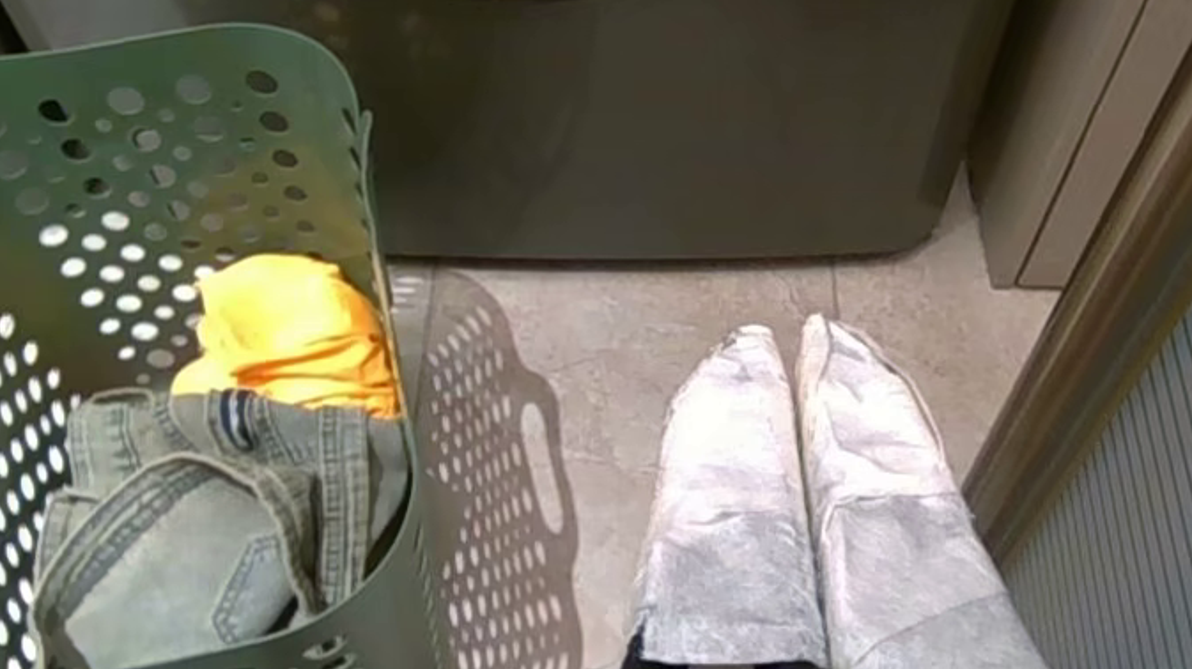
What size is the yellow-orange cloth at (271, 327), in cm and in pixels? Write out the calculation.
Real size ≈ 12.2 cm
Edges: (203, 319), (386, 341)
Size in the image = √((386 − 203)² + (341 − 319)²) = 184 px
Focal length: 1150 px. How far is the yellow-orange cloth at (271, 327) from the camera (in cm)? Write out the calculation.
Distance = focal length × real size ÷ size in the image = 1150 × 12.2 ÷ 184 = 76.2 cm
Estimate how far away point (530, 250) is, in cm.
92.4
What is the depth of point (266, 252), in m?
0.79
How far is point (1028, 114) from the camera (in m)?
0.85
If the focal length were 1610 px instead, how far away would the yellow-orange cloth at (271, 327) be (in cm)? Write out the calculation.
Distance = focal length × real size ÷ size in the image = 1610 × 12.2 ÷ 184 = 106.8 cm
